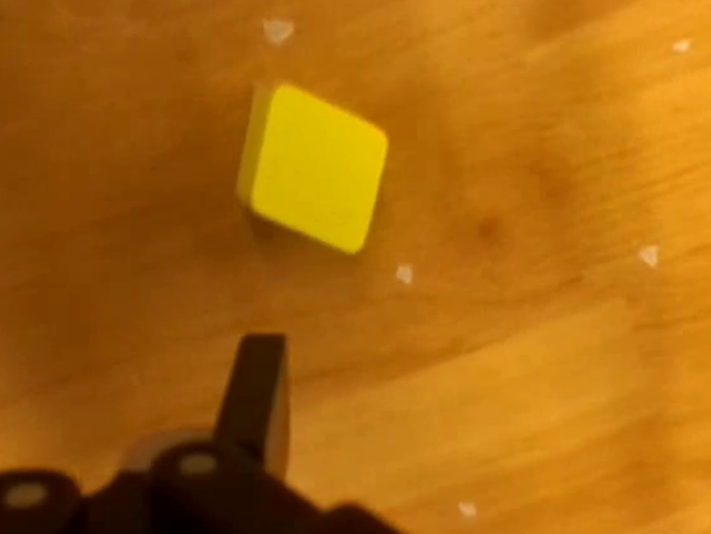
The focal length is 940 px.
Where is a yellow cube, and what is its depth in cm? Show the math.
Pixel: (319, 169)
Opposite edges: (284, 227), (334, 105)
Span in the image = √((334 − 284)² + (227 − 105)²) = 132 px
True span ≈ 2.9 cm
Depth = focal length × true span ÷ span in the image = 940 × 2.9 ÷ 132 = 20.7 cm
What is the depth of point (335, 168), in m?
0.207
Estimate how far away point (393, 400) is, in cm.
25.7
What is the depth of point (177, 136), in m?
0.228
